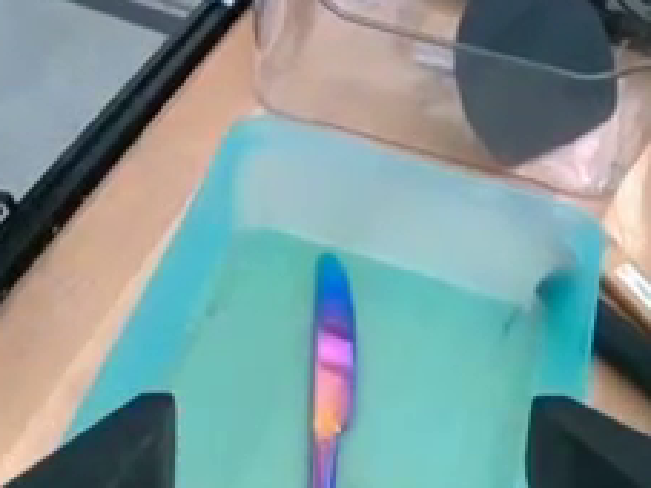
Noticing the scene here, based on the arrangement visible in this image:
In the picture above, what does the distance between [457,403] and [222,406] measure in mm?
113

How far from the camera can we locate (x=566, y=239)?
47.0cm

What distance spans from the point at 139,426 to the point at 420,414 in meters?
0.363

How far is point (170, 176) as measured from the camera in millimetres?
534

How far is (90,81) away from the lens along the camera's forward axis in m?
1.836

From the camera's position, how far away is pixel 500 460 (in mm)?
433

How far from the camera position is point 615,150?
0.551m

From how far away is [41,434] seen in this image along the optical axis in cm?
40.8

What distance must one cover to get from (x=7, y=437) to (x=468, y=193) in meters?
0.254

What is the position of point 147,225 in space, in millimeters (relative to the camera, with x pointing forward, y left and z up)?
(504, 98, 10)

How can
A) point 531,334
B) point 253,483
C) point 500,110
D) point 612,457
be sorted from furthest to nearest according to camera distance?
point 500,110, point 531,334, point 253,483, point 612,457

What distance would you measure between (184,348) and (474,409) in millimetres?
143

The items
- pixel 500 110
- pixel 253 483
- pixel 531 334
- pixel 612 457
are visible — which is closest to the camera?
pixel 612 457

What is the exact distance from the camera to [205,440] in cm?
41.7

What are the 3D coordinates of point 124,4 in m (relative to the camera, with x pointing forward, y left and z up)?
(2.030, 0.441, 0.522)

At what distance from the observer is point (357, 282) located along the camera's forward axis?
495 millimetres

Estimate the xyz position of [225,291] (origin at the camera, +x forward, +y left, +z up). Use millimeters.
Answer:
(477, 52, -25)

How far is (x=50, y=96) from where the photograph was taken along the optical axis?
5.885 ft

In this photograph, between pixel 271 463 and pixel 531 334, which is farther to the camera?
pixel 531 334

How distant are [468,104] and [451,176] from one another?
0.246ft

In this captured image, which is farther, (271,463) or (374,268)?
(374,268)

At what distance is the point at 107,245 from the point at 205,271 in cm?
6.1

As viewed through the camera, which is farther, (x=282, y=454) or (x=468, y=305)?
(x=468, y=305)
